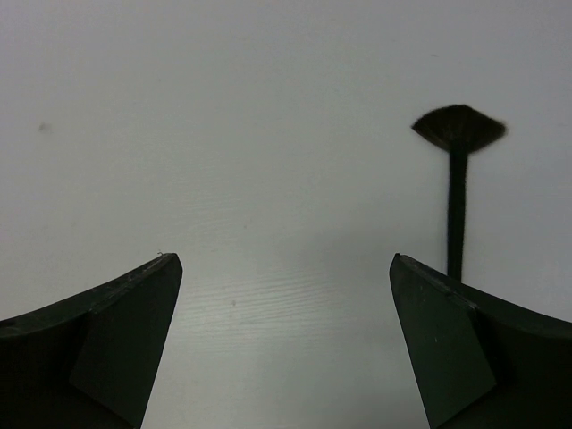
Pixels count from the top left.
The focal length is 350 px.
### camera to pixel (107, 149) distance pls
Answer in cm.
Pixel (107, 149) lies at roughly 37.2 centimeters from the camera.

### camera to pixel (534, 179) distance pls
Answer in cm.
Pixel (534, 179) lies at roughly 30.2 centimeters from the camera.

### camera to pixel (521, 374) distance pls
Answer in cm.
Pixel (521, 374) lies at roughly 6.6 centimeters from the camera.

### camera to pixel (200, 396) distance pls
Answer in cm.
Pixel (200, 396) lies at roughly 27.1 centimeters from the camera.

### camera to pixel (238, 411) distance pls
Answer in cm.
Pixel (238, 411) lies at roughly 26.4 centimeters from the camera.

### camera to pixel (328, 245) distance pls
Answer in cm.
Pixel (328, 245) lies at roughly 30.3 centimeters from the camera.

